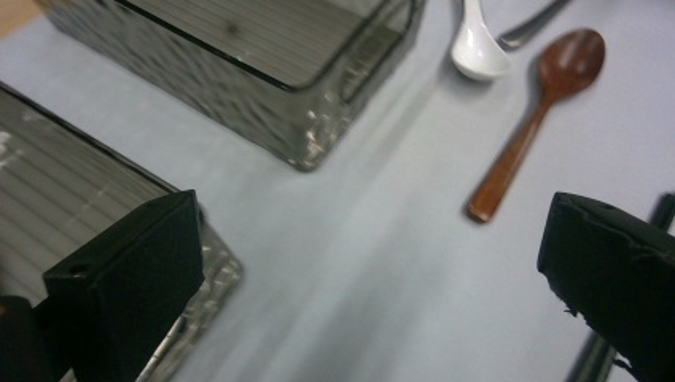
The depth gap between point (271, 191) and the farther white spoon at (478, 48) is 2 inches.
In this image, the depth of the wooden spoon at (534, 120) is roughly 9 inches.
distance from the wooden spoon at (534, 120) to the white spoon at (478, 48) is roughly 3 inches
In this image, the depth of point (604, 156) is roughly 9 inches.
